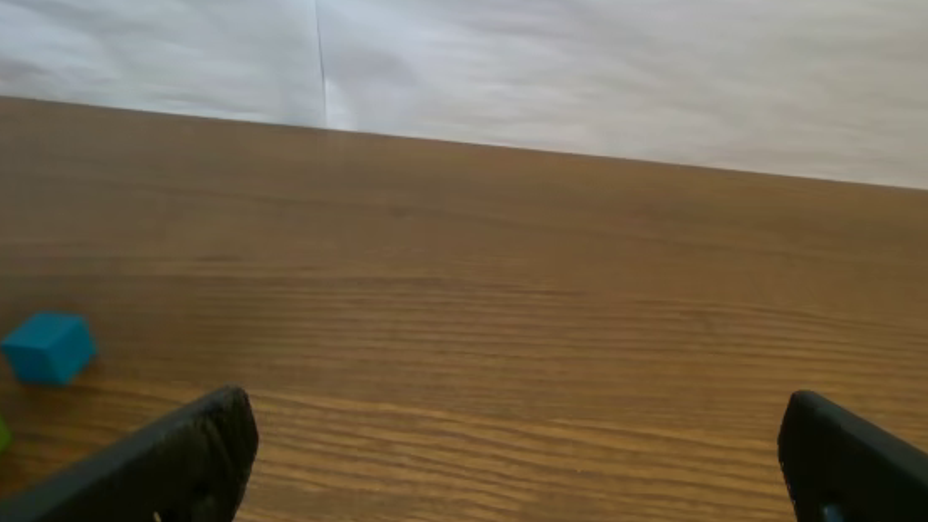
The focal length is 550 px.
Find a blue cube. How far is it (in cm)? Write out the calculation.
Location: (51, 346)
Edges: (47, 313), (47, 383)
Size in the image = 383 − 313 = 70 px
Real size ≈ 3.9 cm
Depth = focal length × real size / size in the image = 550 × 3.9 / 70 = 30.6 cm
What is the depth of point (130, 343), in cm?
33.2
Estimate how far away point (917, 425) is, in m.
0.331
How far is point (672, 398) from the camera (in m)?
0.332
